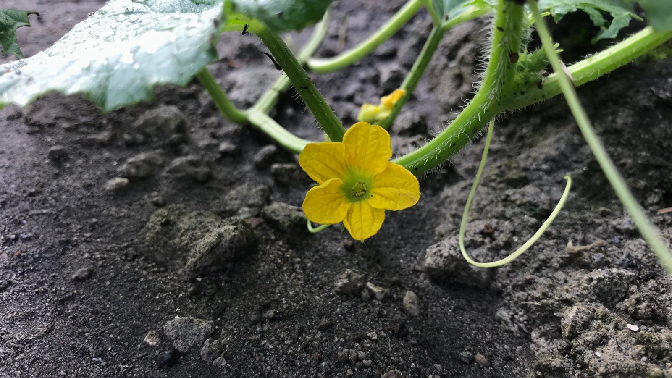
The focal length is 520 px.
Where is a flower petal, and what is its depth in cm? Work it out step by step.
Position in the image: (367, 147)
Opposite edges: (352, 125), (383, 169)
Apparent size = sqrt((383 - 352)^2 + (169 - 125)^2) = 54 px
Real size ≈ 1.5 cm
Depth = focal length * real size / apparent size = 520 * 1.5 / 54 = 14.4 cm
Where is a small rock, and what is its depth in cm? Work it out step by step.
Position in the image: (455, 265)
Opposite edges: (425, 253), (491, 279)
Apparent size = sqrt((491 - 425)^2 + (279 - 253)^2) = 71 px
Real size ≈ 2.3 cm
Depth = focal length * real size / apparent size = 520 * 2.3 / 71 = 16.8 cm
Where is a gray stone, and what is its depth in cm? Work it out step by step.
Position in the image: (195, 240)
Opposite edges: (140, 237), (254, 242)
Apparent size = sqrt((254 - 140)^2 + (242 - 237)^2) = 114 px
Real size ≈ 3.7 cm
Depth = focal length * real size / apparent size = 520 * 3.7 / 114 = 16.9 cm
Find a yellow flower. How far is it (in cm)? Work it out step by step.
Position in the image: (356, 181)
Opposite edges: (301, 166), (419, 194)
Apparent size = sqrt((419 - 301)^2 + (194 - 166)^2) = 121 px
Real size ≈ 3.4 cm
Depth = focal length * real size / apparent size = 520 * 3.4 / 121 = 14.6 cm
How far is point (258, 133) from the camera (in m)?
0.229
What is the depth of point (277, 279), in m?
0.168
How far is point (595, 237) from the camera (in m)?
0.169
